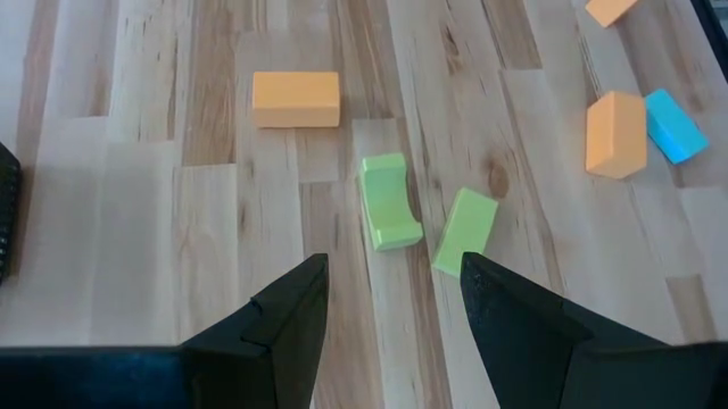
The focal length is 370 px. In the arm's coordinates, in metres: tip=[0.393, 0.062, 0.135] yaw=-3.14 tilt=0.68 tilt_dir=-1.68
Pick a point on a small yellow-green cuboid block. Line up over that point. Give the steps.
Small yellow-green cuboid block: pixel (395, 228)
Going straight down, the gripper lands at: (362, 306)
Error right in the image ≈ 0.019 m
Error up in the image ≈ 0.047 m
Image right, in the arm's axes = (cos(yaw), sin(yaw)) = (cos(-3.14), sin(-3.14)) = (-1.000, -0.002)
Image up, in the arm's axes = (-sin(yaw), cos(yaw)) = (0.002, -1.000)
Move = error right · image right + error up · image up = 0.019 · (-1.000, -0.002) + 0.047 · (0.002, -1.000) = (-0.019, -0.047) m
New position = tip + move = (0.393, 0.062) + (-0.019, -0.047) = (0.374, 0.015) m
Distance to move = √((-0.019)² + (-0.047)²) = 0.051 m
Lined up before the move (within 0.02 m)? 0.051 ≥ 0.02, so no
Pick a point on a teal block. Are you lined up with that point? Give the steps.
Teal block: pixel (673, 131)
Going straight down, the gripper lands at: (362, 306)
Error right in the image ≈ 0.259 m
Error up in the image ≈ 0.141 m
Image right, in the arm's axes = (cos(yaw), sin(yaw)) = (cos(-3.14), sin(-3.14)) = (-1.000, -0.002)
Image up, in the arm's axes = (-sin(yaw), cos(yaw)) = (0.002, -1.000)
Move = error right · image right + error up · image up = 0.259 · (-1.000, -0.002) + 0.141 · (0.002, -1.000) = (-0.259, -0.142) m
New position = tip + move = (0.393, 0.062) + (-0.259, -0.142) = (0.134, -0.080) m
Distance to move = √((-0.259)² + (-0.142)²) = 0.295 m
Lined up (within 0.02 m)? 0.295 ≥ 0.02, so no
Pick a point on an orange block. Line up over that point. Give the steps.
Orange block: pixel (297, 97)
Going straight down, the gripper lands at: (362, 306)
Error right in the image ≈ -0.049 m
Error up in the image ≈ 0.140 m
Image right, in the arm's axes = (cos(yaw), sin(yaw)) = (cos(-3.14), sin(-3.14)) = (-1.000, -0.002)
Image up, in the arm's axes = (-sin(yaw), cos(yaw)) = (0.002, -1.000)
Move = error right · image right + error up · image up = -0.049 · (-1.000, -0.002) + 0.140 · (0.002, -1.000) = (0.049, -0.140) m
New position = tip + move = (0.393, 0.062) + (0.049, -0.140) = (0.442, -0.078) m
Distance to move = √(0.049² + (-0.140)²) = 0.148 m
Lined up before the move (within 0.02 m)? 0.148 ≥ 0.02, so no
